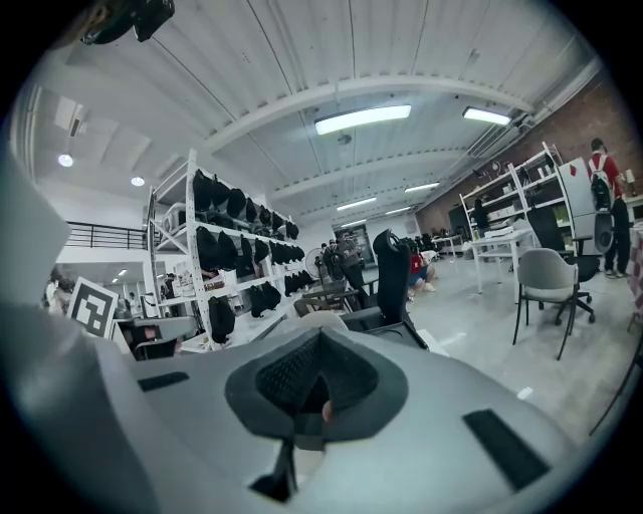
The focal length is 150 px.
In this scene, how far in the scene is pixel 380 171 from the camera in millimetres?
3227

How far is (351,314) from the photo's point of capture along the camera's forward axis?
2.441ft

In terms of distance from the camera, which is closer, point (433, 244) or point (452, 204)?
point (452, 204)

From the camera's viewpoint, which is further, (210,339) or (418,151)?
(418,151)

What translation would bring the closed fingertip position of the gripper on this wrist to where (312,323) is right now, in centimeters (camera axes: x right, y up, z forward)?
(-3.4, -30.5, 63.0)

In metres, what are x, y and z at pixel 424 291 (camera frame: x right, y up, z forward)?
(1.959, -0.707, 2.495)

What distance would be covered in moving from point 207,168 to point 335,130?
1.726 metres

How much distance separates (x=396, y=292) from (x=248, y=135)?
2374 mm

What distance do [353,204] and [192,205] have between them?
3992 millimetres

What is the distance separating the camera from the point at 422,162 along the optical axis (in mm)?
2754

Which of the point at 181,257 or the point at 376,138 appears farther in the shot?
the point at 181,257

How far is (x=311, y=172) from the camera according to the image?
112.44 inches

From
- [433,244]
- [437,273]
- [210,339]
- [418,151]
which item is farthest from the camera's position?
[433,244]

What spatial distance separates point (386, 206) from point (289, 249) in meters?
3.806

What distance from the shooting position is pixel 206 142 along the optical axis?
53.06 inches

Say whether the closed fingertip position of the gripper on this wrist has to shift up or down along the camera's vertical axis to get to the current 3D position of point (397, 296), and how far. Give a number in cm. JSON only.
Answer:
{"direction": "down", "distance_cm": 20.0}

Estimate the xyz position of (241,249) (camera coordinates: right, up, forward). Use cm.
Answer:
(-60.7, 3.7, 108.3)

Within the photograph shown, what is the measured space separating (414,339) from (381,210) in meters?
4.846

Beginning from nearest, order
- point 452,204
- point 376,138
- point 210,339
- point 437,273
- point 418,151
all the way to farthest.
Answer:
point 210,339 → point 376,138 → point 418,151 → point 437,273 → point 452,204

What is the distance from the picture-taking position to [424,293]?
7.896 feet

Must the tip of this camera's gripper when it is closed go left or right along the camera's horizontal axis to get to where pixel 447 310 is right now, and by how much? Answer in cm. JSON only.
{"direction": "right", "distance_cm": 168.8}

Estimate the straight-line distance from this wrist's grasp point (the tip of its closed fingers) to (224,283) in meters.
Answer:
0.999

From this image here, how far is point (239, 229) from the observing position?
1419 millimetres

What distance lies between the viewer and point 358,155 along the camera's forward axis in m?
2.551

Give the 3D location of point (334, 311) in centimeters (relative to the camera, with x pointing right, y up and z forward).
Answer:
(15.9, -69.1, 174.9)

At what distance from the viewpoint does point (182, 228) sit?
2.538ft

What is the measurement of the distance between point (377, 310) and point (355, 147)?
8.929 ft
